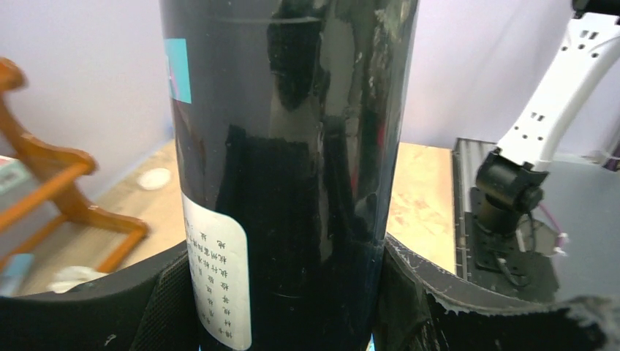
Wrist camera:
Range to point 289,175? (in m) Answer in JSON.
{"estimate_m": 0.069}
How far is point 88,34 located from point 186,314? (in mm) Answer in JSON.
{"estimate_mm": 689}
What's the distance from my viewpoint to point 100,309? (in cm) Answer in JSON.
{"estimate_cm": 6.2}
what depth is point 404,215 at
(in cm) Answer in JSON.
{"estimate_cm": 58.7}
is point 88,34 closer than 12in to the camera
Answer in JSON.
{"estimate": false}
